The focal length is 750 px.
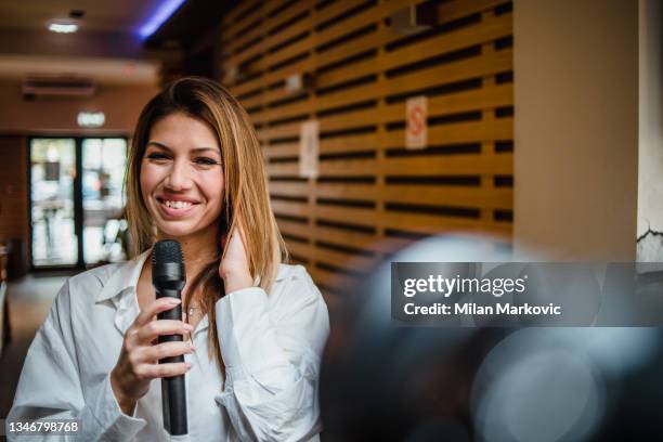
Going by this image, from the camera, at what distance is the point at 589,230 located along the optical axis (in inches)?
76.7

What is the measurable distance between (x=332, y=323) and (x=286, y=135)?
3325 millimetres

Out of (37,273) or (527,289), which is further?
(37,273)

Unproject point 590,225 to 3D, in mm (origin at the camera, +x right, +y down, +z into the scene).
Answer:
(676, 13, 1948)

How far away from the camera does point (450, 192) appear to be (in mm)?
2752

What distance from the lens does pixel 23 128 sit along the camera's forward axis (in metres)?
9.87

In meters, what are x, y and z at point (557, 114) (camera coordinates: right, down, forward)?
(0.63, -0.30, 2.09)

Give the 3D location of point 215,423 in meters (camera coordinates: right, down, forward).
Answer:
(-0.18, 0.32, 1.18)

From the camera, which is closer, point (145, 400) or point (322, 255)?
point (145, 400)

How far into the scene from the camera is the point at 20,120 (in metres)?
9.76

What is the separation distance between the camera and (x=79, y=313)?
1.20 metres

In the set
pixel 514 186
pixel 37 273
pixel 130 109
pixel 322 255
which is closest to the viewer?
pixel 514 186

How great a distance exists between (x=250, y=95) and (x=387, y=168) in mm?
2357

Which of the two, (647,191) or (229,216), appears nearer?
(229,216)

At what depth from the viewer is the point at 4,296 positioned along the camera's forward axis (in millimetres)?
5117

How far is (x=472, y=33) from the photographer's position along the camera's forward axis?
8.46 feet

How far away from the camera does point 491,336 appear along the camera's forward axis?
4.18 ft

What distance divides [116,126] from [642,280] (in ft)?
29.8

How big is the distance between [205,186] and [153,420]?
15.1 inches

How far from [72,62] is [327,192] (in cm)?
377

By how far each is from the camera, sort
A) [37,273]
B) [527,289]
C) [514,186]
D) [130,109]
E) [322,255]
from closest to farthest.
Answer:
[527,289] < [514,186] < [322,255] < [37,273] < [130,109]

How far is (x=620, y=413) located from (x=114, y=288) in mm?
884

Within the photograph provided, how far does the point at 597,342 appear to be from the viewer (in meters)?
1.32
